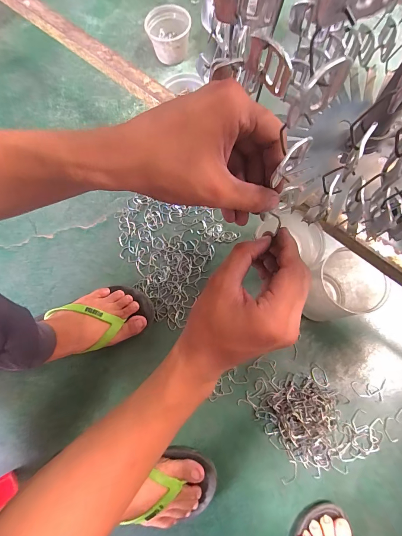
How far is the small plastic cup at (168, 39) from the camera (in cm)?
65.7
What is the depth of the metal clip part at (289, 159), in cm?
20.5
